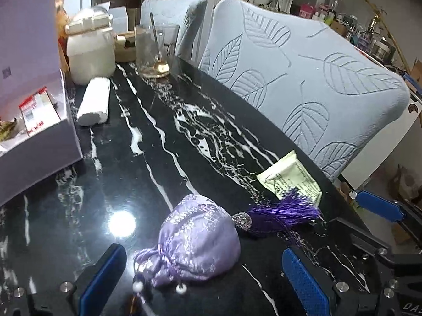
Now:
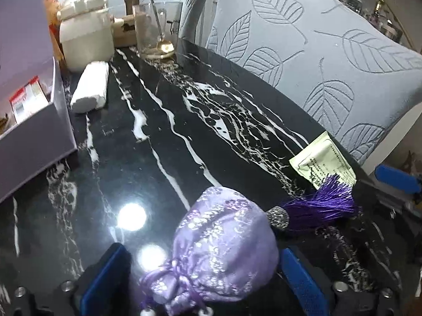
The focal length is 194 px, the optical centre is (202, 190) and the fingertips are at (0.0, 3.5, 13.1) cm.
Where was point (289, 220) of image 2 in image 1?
[252, 223]
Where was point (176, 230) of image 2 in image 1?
[161, 225]
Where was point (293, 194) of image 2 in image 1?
[260, 203]
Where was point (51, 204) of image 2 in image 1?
[60, 202]
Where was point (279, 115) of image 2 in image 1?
[256, 135]
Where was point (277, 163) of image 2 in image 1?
[248, 178]
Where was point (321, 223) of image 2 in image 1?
[282, 227]
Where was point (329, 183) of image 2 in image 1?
[290, 194]
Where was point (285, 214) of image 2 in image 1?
[248, 218]
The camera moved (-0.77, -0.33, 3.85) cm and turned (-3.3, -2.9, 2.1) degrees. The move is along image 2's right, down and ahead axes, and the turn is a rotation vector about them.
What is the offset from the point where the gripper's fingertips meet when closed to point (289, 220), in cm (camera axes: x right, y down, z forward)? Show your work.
Same point in image 1: (252, 223)
Lens distortion: too large to triangulate
Depth by eye ≈ 12.2 cm
Right of the camera ≈ 6.0 cm
Down from the camera ≈ 2.0 cm
From the fingertips = (right, down, depth) − fingertips = (6.0, 2.0, 12.2) − (0.0, 3.5, 13.1) = (6.0, -1.5, -0.9) cm
Between the fingers? no
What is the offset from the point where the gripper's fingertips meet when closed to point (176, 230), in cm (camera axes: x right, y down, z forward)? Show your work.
Same point in image 1: (161, 225)
Lens distortion: small
Without the rotation = (161, 225) rotated by (3.3, 2.9, -2.1) degrees = (173, 215)
Disparity in y = 215 − 230 = -15 px
Pixels from centre = 215 − 190 = 25 px
Depth = (focal length × move down − pixels from centre × move ahead) ÷ disparity = (194 × (-0.33) − 25 × 3.85) ÷ (-15) = (-64.02 − 96.25) ÷ (-15) = -160.27 ÷ (-15) = 10.7 cm
Right of the camera = (x − centre x) × depth ÷ focal length = (176 − 202) × 10.7 ÷ 194 = -1.4 cm
Down from the camera = (y − centre y) × depth ÷ focal length = (230 − 190) × 10.7 ÷ 194 = 2.2 cm
From the fingertips = (right, down, depth) − fingertips = (-1.4, 2.2, 10.7) − (0.0, 3.5, 13.1) = (-1.4, -1.3, -2.4) cm
Between the fingers? maybe
